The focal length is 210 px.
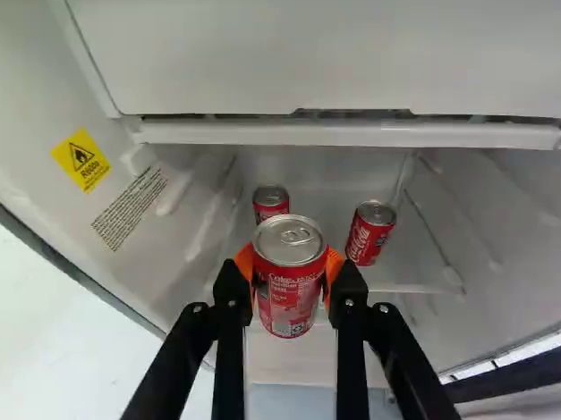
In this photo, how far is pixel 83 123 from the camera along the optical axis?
145mm

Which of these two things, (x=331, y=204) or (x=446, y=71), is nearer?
(x=446, y=71)

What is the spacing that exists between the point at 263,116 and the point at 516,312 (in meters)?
0.350

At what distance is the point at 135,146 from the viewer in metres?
0.188

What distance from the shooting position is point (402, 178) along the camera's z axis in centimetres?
48.0

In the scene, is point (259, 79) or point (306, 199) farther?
point (306, 199)

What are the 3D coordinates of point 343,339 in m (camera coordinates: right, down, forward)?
(0.031, 0.064, 0.102)

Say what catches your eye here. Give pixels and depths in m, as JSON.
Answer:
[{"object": "yellow sign", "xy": [81, 159], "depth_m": 0.145}, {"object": "text block", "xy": [130, 208], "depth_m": 0.187}]

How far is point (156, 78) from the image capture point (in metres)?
0.140

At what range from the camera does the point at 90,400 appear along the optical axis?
1.717 ft

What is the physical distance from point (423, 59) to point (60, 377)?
3.232ft

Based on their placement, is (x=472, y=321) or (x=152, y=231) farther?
(x=472, y=321)

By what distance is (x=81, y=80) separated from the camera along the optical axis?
0.141 m

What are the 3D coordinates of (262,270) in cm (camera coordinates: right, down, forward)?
(-1.1, 3.7, 13.0)

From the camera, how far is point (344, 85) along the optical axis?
13.7 cm

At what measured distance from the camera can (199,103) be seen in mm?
151

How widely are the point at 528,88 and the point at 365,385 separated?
8.03 inches

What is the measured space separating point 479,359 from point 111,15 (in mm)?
515
